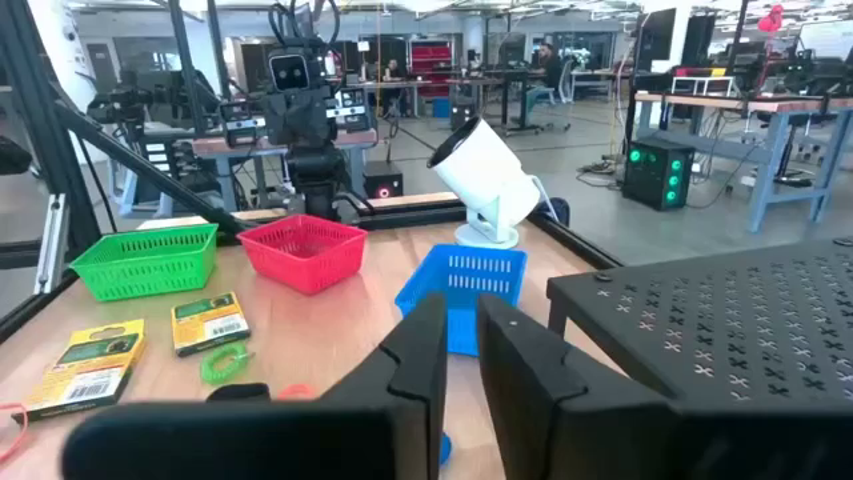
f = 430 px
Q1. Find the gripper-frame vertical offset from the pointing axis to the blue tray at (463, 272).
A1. down 6.7 in

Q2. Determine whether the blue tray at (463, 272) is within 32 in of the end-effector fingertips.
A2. yes

